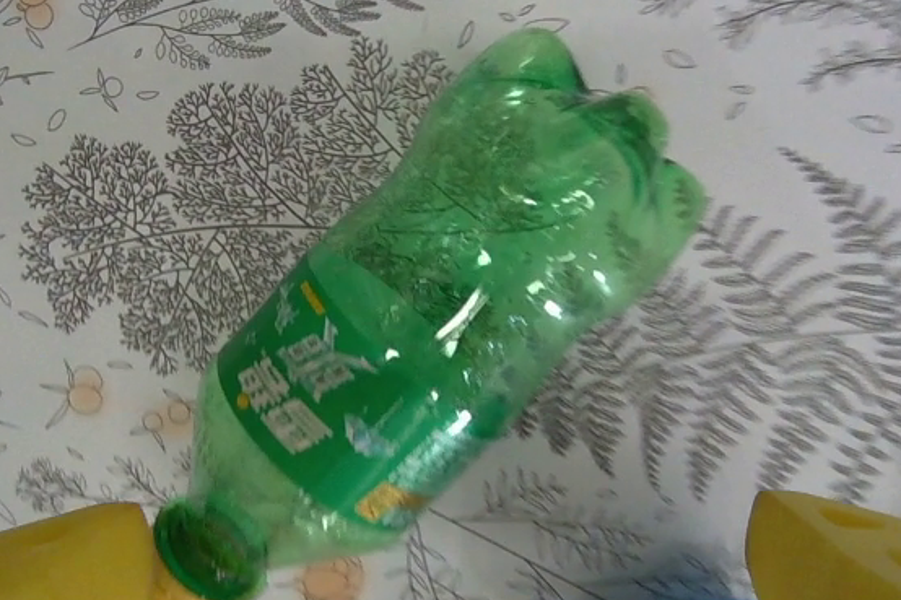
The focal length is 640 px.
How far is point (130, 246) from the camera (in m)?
0.187
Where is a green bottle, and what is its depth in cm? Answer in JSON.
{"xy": [426, 369], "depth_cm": 12.2}
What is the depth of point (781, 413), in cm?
17.1
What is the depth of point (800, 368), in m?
0.169
